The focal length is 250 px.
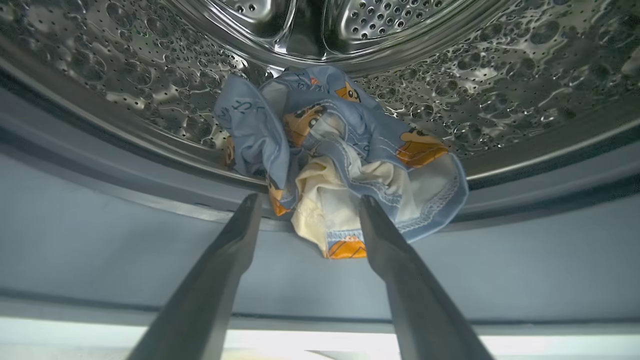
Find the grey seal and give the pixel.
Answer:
(75, 235)

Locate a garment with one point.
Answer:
(340, 149)

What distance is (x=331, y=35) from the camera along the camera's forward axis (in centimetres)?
35.3

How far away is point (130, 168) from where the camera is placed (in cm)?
14.0

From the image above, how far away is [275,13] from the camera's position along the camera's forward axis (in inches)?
13.20

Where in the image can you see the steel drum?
(125, 75)
